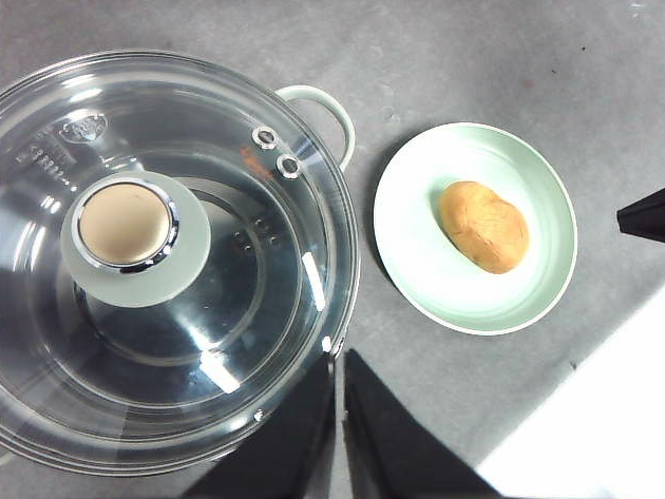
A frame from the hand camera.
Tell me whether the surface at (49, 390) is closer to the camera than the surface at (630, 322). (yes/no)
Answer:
yes
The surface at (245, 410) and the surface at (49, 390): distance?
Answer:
120 mm
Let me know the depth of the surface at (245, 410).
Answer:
284 mm
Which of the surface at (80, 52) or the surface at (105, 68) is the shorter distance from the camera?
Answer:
the surface at (105, 68)
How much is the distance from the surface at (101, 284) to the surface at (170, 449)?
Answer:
102 mm
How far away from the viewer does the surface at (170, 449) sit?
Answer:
271 mm
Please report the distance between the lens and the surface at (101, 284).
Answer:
242 mm
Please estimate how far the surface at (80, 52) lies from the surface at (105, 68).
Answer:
189 mm
